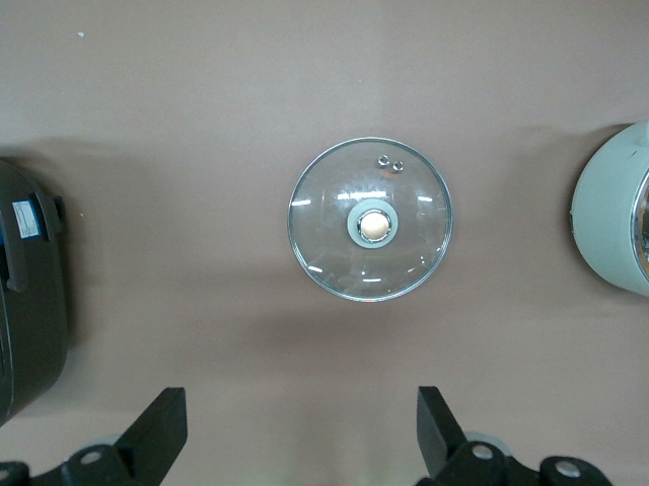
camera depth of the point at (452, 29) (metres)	0.527
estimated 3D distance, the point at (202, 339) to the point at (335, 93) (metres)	0.413
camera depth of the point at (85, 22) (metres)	0.518
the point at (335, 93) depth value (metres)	0.540
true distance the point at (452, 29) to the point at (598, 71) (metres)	0.213
